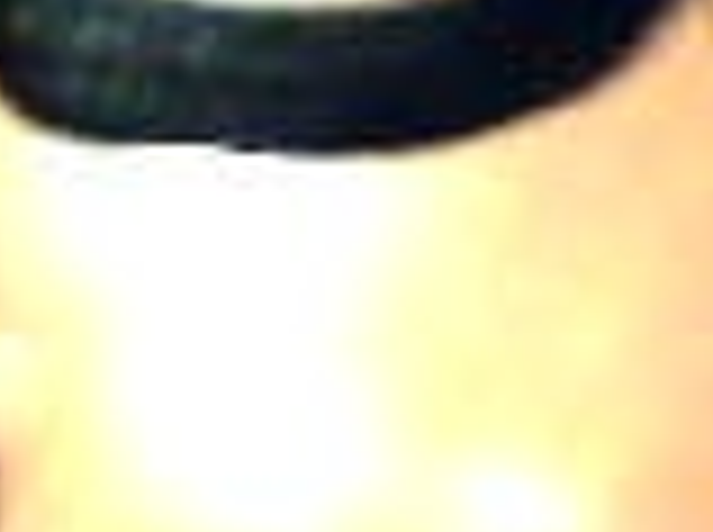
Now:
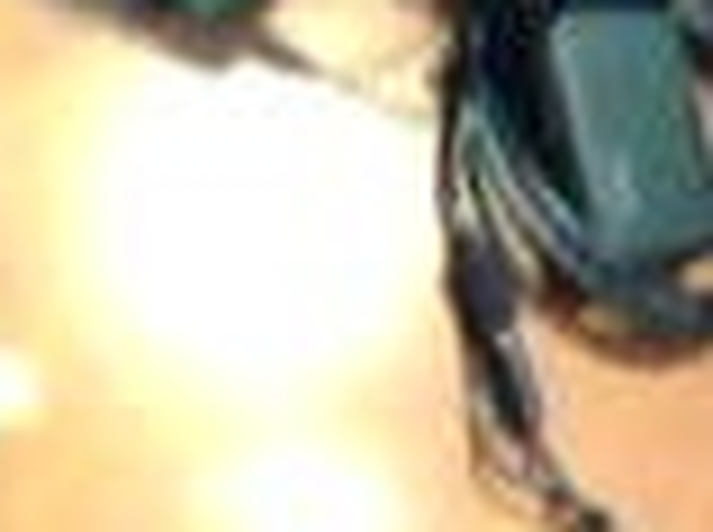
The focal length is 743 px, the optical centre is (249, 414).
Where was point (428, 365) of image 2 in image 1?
out of view
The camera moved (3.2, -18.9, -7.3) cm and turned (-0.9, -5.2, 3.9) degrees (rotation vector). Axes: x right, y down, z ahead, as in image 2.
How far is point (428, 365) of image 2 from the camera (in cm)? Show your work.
Same point in image 1: out of view, so can't triangulate
Depth by eye ≈ 24.1 cm
